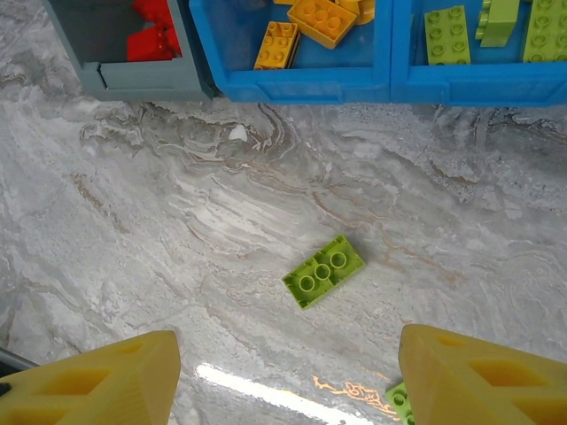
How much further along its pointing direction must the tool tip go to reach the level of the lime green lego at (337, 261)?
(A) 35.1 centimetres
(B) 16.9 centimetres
B
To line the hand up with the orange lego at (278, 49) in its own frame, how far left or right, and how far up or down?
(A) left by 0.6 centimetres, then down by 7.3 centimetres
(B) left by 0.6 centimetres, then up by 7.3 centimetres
B
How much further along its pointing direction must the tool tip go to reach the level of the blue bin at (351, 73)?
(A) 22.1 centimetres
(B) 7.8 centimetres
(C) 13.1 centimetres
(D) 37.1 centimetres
A
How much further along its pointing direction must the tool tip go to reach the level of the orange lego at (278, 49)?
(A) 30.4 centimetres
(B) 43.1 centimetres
A
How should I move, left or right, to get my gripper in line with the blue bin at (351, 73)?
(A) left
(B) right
B
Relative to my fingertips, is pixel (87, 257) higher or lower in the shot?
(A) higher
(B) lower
A
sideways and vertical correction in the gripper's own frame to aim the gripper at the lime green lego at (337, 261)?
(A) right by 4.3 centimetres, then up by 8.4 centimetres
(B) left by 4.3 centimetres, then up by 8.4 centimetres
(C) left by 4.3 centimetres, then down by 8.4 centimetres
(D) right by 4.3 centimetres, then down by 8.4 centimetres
D
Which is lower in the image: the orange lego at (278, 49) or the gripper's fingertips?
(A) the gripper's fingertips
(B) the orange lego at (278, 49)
A
